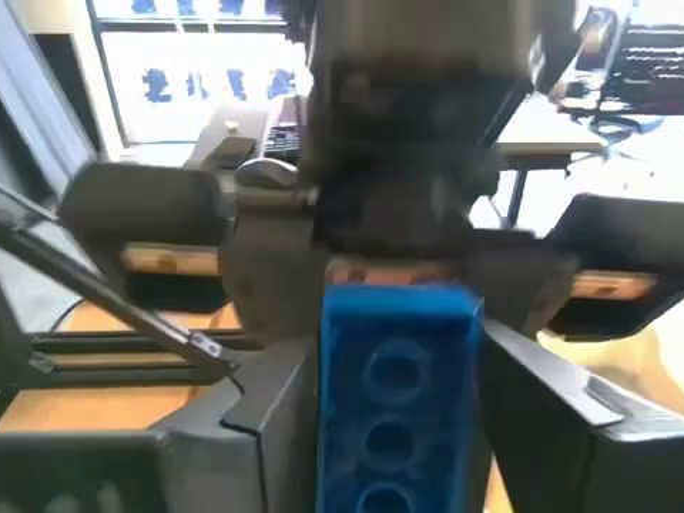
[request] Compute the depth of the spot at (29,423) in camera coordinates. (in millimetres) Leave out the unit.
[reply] 470
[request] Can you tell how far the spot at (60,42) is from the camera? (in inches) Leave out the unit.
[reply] 102.6
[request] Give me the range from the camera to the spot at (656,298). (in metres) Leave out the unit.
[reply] 0.136
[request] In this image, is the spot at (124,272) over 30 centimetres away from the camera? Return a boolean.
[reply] False
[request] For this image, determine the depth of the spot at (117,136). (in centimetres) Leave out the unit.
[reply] 308.4
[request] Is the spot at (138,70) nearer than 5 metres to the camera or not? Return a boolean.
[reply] True
